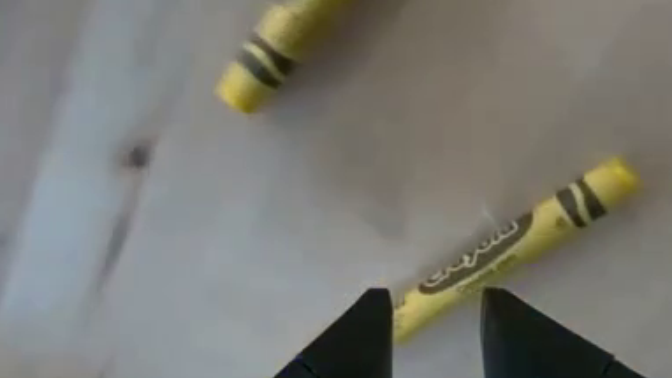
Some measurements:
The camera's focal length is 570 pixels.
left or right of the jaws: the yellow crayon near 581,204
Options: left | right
right
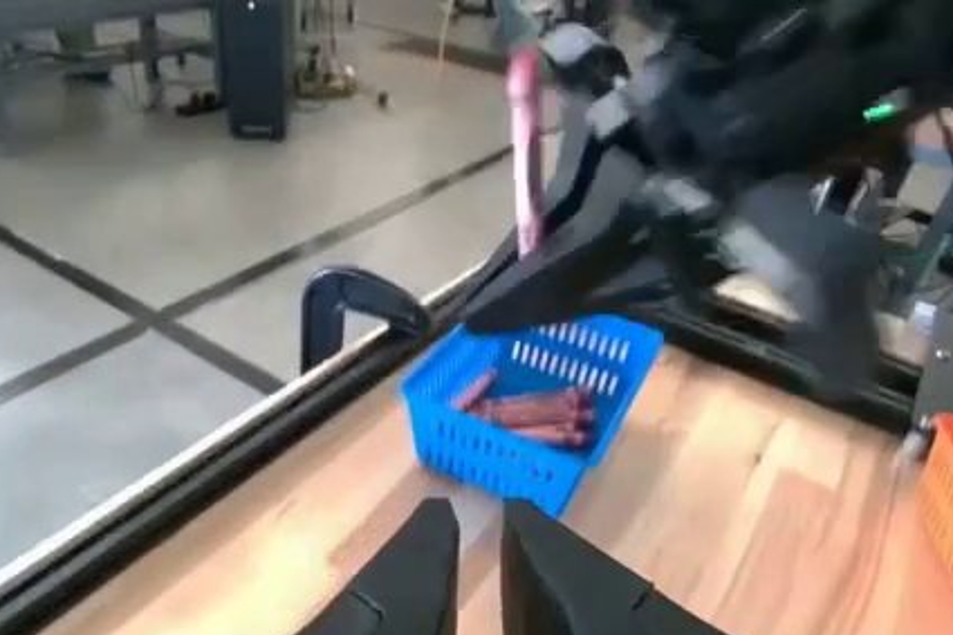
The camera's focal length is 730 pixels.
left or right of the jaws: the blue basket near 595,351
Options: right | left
right
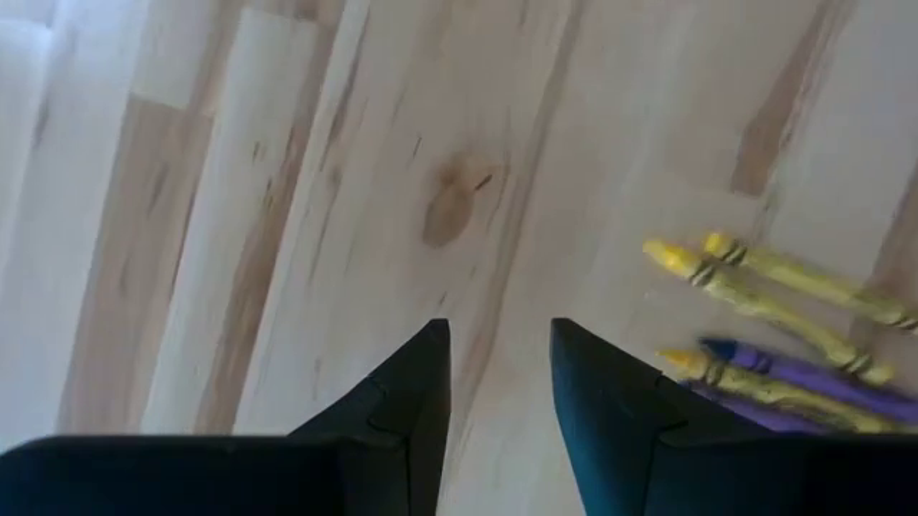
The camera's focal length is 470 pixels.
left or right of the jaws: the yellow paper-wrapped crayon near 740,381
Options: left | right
right
